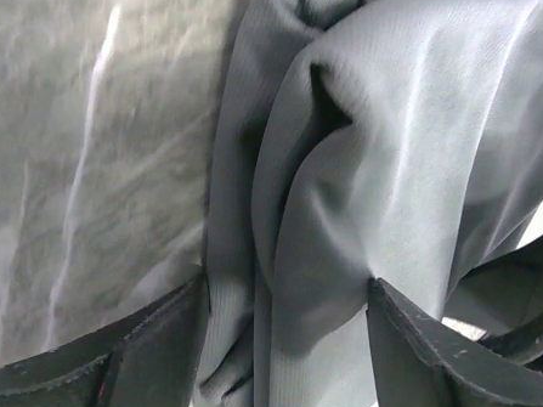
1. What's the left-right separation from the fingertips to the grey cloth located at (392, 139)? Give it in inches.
right by 1.2 inches
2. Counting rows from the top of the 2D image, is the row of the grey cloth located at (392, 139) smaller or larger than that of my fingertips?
smaller
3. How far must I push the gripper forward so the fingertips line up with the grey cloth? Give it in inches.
approximately 0.6 inches
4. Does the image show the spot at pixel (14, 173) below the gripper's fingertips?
no
